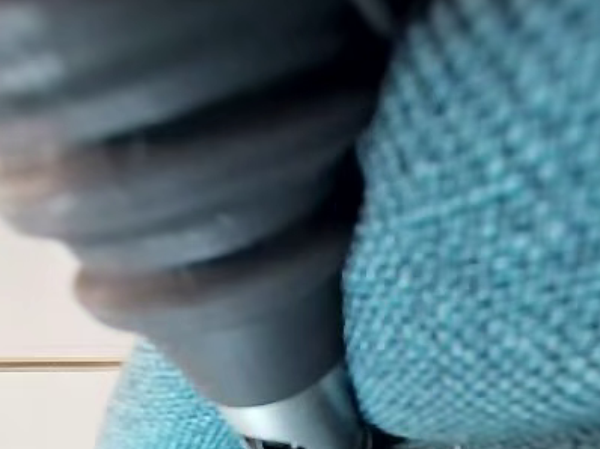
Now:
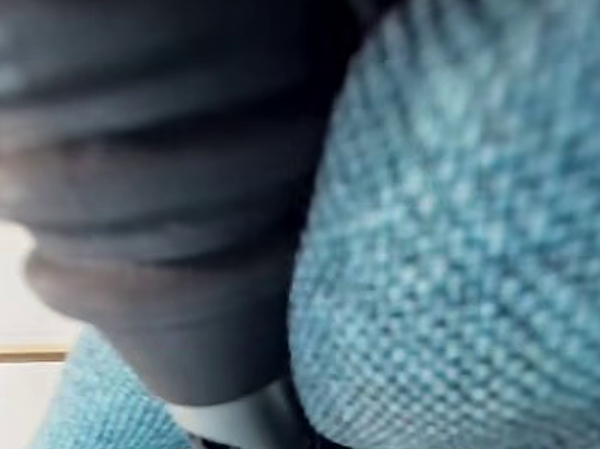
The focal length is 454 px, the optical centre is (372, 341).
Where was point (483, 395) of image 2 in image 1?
moved
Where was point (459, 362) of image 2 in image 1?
moved
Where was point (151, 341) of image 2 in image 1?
moved
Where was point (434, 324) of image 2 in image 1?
moved
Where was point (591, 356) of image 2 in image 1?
moved
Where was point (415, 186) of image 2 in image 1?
moved
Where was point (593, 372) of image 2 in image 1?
moved
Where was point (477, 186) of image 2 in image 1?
moved
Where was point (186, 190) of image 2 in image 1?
moved
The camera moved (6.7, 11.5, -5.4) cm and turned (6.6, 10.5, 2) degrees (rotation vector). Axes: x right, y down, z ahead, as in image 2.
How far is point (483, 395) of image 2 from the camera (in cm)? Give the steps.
In image 1: it moved, so can't triangulate
Depth: about 5.5 cm
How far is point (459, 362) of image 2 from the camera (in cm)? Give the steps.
In image 1: it moved, so can't triangulate
Depth: about 5.4 cm
